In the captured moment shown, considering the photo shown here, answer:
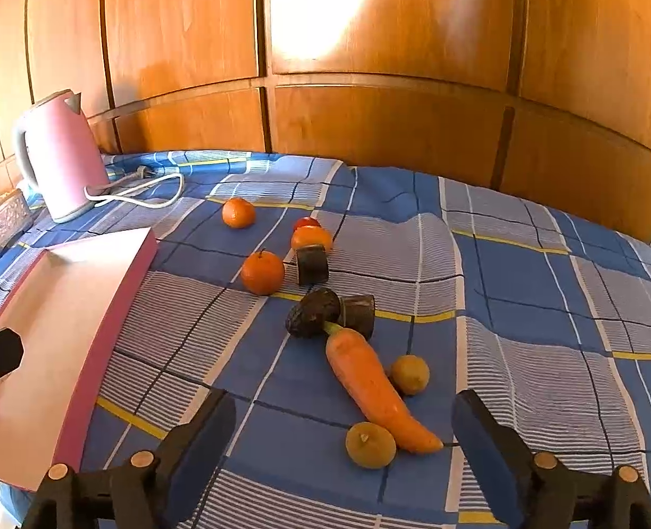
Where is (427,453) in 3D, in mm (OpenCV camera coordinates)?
(59, 108, 158)

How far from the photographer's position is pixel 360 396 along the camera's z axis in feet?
0.604

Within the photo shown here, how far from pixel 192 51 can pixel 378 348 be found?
571 millimetres

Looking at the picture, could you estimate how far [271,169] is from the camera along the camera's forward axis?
1.690ft

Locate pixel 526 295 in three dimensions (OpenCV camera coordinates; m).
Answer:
(0.198, 0.026, 0.276)

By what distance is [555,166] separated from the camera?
0.418 m

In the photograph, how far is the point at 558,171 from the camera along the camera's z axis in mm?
421

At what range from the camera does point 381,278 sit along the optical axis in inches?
11.85

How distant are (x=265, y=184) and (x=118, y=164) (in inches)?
16.21

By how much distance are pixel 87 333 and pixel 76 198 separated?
0.371 m

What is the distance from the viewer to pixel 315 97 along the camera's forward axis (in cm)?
47.4

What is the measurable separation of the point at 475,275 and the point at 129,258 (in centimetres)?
37.8

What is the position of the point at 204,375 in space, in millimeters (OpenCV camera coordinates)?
(-88, 78, 212)

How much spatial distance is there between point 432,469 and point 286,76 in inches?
21.57

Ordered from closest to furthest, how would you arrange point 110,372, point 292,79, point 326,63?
point 110,372, point 326,63, point 292,79

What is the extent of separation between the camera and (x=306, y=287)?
29.4cm

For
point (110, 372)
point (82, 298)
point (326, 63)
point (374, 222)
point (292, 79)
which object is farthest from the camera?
point (292, 79)

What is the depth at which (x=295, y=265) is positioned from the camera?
324 millimetres

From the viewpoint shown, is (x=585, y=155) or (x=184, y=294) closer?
(x=184, y=294)

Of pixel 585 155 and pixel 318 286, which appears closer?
pixel 318 286

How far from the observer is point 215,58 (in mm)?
459

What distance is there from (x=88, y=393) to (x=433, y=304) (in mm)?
285

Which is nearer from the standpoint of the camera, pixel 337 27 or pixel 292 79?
pixel 337 27
